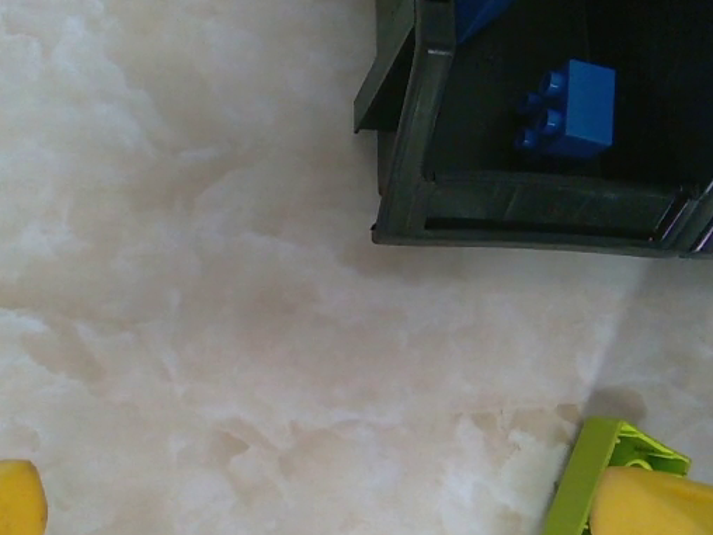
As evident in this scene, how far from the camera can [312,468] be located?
0.193 m

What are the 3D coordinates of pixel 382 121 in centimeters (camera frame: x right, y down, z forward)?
(1.0, -5.5, 21.3)

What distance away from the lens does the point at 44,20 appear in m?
0.203

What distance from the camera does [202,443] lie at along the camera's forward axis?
0.186 meters

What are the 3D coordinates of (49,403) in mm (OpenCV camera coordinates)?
(-103, 46, 176)

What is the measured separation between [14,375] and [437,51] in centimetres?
16.7

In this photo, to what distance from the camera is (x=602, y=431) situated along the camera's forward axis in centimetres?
20.7

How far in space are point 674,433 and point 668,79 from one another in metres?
0.139

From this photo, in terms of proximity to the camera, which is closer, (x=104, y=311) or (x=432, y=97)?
(x=432, y=97)

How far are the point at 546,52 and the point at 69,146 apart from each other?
0.668ft

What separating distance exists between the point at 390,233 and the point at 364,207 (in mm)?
36

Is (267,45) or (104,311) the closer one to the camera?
(104,311)

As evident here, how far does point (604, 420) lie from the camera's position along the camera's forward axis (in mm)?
209

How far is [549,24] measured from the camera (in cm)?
25.7

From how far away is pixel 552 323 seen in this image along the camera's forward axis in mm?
229

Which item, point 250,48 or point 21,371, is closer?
point 21,371

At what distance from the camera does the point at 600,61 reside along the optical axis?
0.825 ft

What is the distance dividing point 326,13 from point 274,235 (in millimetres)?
99

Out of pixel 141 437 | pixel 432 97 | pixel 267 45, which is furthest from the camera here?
pixel 267 45

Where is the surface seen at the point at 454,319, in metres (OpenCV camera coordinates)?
(0.038, 0.020, 0.219)

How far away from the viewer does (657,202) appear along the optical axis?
0.201 metres

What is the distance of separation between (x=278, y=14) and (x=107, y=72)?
0.073m

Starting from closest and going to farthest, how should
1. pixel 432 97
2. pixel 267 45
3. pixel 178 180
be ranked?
pixel 432 97 → pixel 178 180 → pixel 267 45
